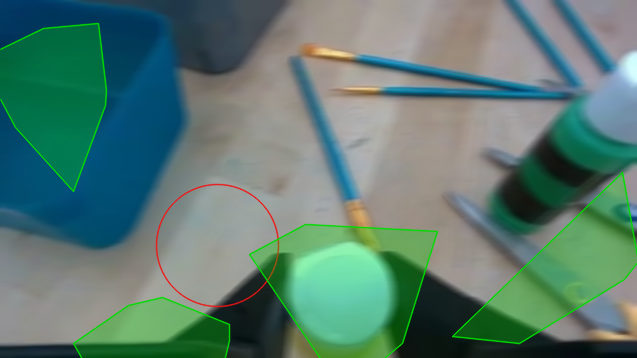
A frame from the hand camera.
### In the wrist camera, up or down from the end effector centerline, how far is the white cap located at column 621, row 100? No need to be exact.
In the gripper's frame, the white cap located at column 621, row 100 sits relative to its pointing line, up or down, at 2in up.

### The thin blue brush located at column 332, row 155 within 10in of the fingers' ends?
yes

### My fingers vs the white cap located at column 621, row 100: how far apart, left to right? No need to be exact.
The side-to-side move that centers the gripper on the white cap located at column 621, row 100 is 4in right.

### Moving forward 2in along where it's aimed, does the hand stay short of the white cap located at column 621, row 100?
no

